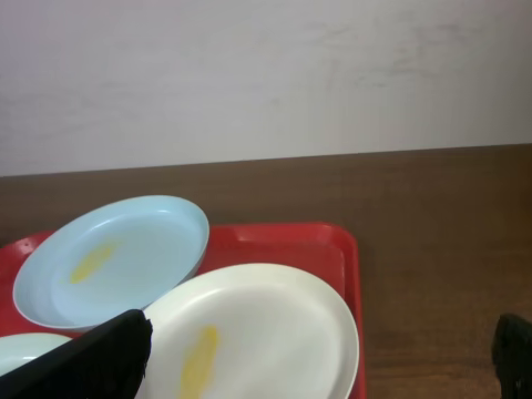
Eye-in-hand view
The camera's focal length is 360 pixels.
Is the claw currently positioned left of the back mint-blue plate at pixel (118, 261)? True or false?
False
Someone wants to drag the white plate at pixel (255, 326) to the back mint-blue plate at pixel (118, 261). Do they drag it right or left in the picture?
left
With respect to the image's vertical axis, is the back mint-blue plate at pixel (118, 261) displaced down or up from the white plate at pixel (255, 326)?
up
